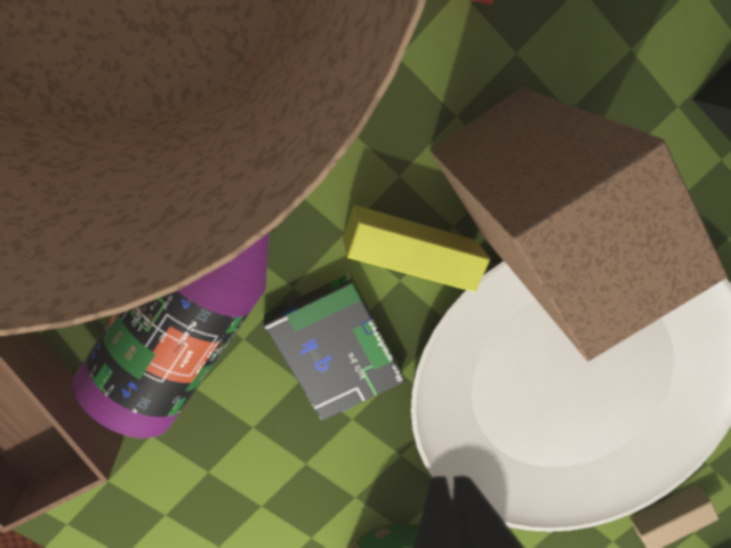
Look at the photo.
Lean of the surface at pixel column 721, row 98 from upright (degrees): 0 degrees
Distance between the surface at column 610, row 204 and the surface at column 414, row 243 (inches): 5.3 inches
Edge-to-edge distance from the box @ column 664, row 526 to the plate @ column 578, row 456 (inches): 0.9 inches
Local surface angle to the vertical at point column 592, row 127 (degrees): 0 degrees
